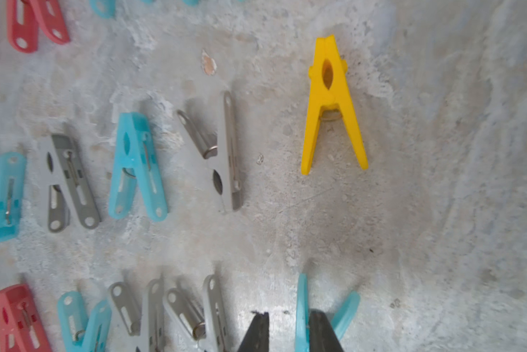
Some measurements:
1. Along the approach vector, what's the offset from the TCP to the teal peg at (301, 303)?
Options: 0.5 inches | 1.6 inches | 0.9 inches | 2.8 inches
0.9 inches
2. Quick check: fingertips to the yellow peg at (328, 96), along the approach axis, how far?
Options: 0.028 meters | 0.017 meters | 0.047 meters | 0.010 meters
0.047 meters
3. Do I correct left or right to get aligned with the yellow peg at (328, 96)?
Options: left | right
right
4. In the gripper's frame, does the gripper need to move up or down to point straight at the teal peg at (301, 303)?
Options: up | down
down
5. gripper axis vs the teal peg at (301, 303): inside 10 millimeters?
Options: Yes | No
No
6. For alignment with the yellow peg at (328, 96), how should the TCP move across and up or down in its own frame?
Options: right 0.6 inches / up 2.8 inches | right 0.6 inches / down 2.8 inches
right 0.6 inches / up 2.8 inches
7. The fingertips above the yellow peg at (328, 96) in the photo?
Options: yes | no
no
